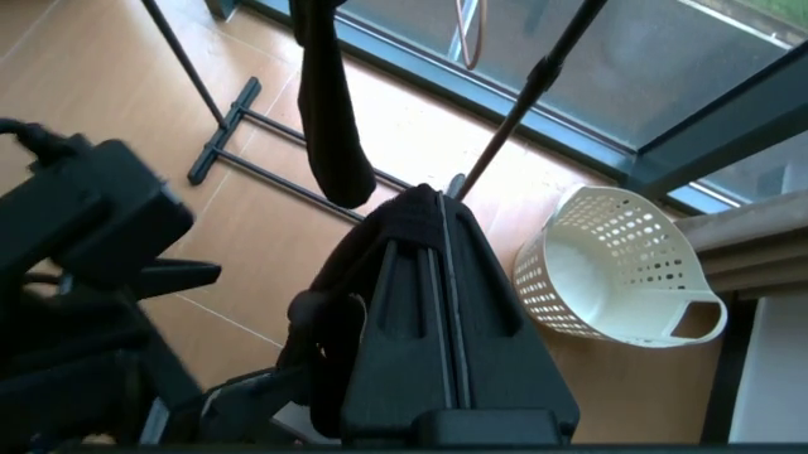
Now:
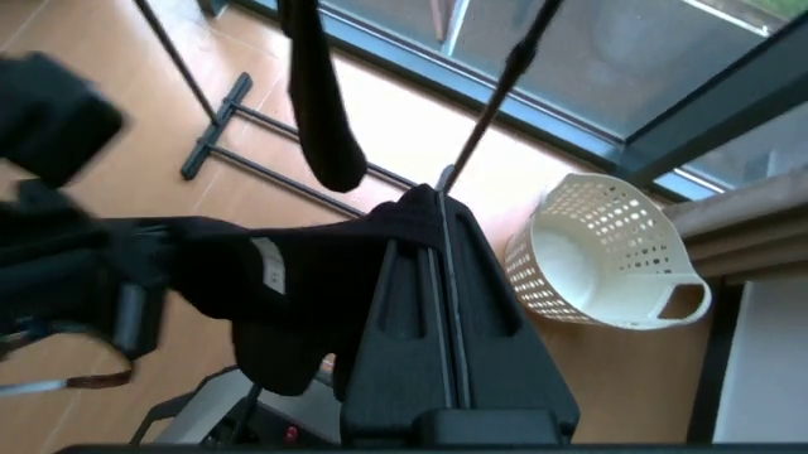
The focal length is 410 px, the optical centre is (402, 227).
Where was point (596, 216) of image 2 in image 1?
[608, 228]
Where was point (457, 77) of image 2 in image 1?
[467, 84]
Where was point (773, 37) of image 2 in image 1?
[796, 51]
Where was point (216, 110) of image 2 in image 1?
[224, 114]
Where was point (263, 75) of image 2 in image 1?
[272, 79]
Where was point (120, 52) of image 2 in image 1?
[129, 54]
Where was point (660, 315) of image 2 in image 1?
[674, 333]
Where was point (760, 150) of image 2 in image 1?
[776, 164]
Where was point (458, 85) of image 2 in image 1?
[467, 91]
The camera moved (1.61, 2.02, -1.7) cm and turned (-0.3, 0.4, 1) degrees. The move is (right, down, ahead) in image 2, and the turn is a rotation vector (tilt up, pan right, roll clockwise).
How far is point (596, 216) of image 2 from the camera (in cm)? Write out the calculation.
Match in image 1: (608, 228)
Lens distortion: small
Without the rotation = (608, 228) rotated by (0.3, -0.4, -1) degrees = (604, 222)
Shift in x = 604 - 596 = 8 px, too small to triangulate
Estimated depth ≈ 126.7 cm
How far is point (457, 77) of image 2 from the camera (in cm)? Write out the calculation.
Match in image 1: (467, 84)
Lens distortion: small
Without the rotation = (467, 84) rotated by (0.3, -0.4, -1) degrees = (462, 81)
Shift in x = 462 - 457 = 5 px, too small to triangulate
Estimated depth ≈ 142.7 cm
